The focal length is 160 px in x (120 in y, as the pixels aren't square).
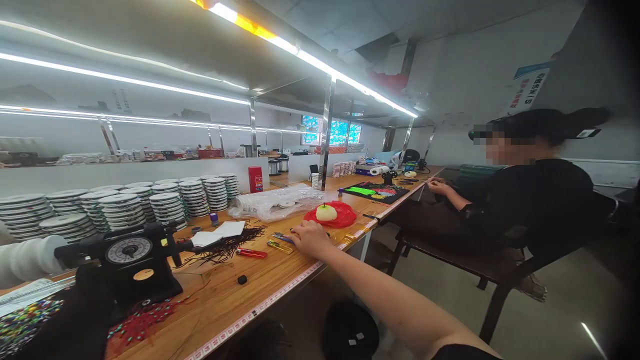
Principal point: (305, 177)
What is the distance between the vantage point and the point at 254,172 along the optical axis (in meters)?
0.786

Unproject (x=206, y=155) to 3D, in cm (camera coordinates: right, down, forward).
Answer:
(-179.0, -53.0, 286.0)

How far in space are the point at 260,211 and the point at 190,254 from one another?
225 millimetres

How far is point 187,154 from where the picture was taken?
2601 mm

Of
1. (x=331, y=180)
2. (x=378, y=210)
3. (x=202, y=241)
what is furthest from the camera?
(x=331, y=180)

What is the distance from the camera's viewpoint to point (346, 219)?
57.1cm

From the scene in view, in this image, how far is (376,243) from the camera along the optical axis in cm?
130.9

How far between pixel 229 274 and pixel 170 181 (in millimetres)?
498

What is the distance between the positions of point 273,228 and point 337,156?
128.0 cm

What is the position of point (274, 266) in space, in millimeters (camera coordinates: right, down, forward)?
(-70, 270, 358)

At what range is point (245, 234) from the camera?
48.1 cm

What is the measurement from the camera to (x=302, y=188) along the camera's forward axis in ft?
2.486

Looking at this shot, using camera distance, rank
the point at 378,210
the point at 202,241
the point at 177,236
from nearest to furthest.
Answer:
the point at 202,241 → the point at 177,236 → the point at 378,210

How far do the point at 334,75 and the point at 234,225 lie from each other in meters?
0.781

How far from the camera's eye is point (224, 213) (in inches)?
23.18

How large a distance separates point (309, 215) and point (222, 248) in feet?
0.996

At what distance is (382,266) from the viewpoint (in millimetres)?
1107

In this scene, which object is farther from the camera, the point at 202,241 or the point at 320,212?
the point at 320,212

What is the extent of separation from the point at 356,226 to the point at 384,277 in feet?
0.880

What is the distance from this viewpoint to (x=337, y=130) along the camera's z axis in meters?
4.140

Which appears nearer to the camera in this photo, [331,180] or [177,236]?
[177,236]

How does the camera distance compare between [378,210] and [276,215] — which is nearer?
[276,215]

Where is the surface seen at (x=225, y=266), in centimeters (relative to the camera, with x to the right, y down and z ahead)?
(-18.2, 27.1, 35.8)
